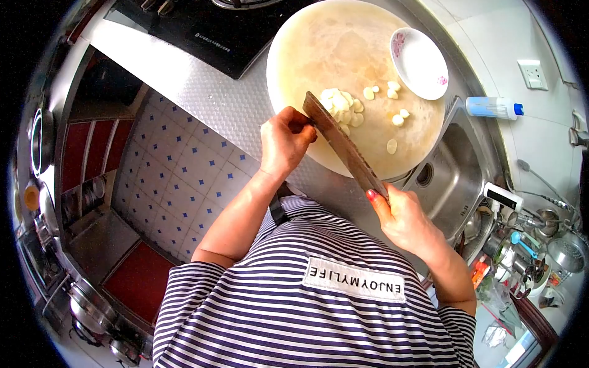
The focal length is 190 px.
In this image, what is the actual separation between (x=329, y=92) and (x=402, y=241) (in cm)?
27.4

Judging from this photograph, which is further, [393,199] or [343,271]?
[393,199]

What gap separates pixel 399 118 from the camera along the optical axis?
32.9 cm

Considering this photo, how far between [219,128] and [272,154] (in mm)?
156

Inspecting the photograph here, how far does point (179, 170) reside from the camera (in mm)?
1155

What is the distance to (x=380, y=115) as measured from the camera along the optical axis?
1.117 ft

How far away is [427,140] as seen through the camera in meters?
0.36

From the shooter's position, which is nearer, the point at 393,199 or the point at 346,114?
the point at 393,199

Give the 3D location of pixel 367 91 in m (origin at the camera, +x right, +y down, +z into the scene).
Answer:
(0.141, -0.183, 0.324)

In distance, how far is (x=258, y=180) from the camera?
28.1 cm

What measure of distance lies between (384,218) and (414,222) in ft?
0.14

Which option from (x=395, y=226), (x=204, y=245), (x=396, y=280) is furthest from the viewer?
(x=204, y=245)

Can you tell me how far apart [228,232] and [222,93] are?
265mm

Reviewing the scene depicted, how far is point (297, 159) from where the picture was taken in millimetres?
277

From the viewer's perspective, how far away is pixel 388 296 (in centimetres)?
17.7

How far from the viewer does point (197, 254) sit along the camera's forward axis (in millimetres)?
266

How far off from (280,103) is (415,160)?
0.32 m

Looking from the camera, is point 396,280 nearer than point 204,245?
Yes

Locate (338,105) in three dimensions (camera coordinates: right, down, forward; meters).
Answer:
(0.077, -0.140, 0.312)

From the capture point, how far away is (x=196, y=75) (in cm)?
31.2

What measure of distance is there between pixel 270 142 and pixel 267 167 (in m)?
0.04

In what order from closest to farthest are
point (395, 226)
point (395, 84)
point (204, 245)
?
point (395, 226) → point (204, 245) → point (395, 84)

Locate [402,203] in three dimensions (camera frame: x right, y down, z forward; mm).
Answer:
(143, 25, 222)
